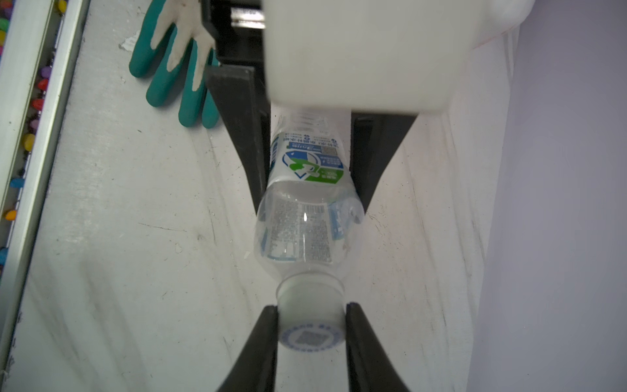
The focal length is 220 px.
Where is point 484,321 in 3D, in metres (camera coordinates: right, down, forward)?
(0.394, 0.272, 0.494)

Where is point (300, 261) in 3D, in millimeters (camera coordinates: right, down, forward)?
(-4, 30, 101)

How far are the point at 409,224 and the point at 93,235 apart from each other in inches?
16.49

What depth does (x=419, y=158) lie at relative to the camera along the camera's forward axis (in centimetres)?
38.7

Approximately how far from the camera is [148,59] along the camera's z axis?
0.207m

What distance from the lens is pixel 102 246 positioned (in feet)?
0.701

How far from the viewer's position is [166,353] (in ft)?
0.789

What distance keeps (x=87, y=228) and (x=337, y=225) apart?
9.71 inches

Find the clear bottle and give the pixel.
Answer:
(307, 217)

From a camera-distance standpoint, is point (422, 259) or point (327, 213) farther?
point (422, 259)

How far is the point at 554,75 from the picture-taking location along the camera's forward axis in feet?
1.509

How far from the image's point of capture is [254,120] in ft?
0.348

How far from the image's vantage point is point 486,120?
46.4 cm

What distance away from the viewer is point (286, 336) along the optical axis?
87 mm

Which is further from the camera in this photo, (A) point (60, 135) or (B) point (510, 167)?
(B) point (510, 167)

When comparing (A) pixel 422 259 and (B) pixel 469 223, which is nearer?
(A) pixel 422 259

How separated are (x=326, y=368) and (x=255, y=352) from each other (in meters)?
0.330

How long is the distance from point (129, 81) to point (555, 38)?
2.550 feet
